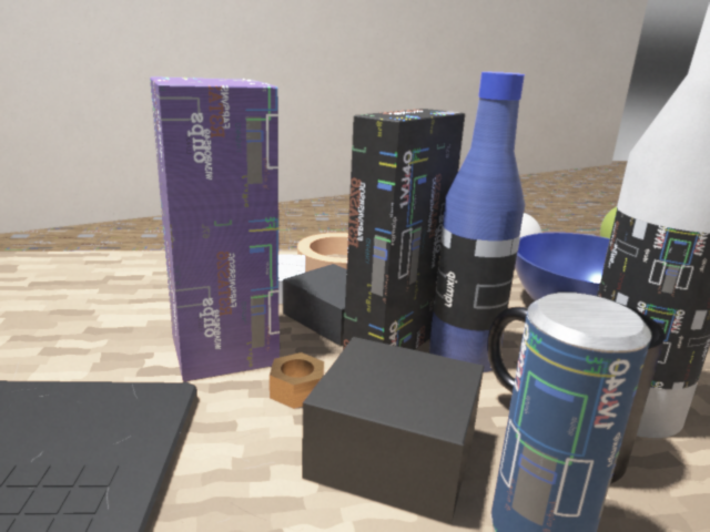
Prompt: Compute the depth of the box @ (393, 427) in camera coordinates.
Response: 29.0 cm, roughly.

Prompt: distance from camera to pixel (310, 346)?
Response: It's roughly 47.3 cm from the lens.

Prompt: The nut @ (291, 386) is it farther from camera than the can @ (567, 412)?
Response: yes

Prompt: Taking depth into account, what's the distance between pixel (296, 415) and the box @ (393, 427)?
Response: The distance is about 11.3 cm.

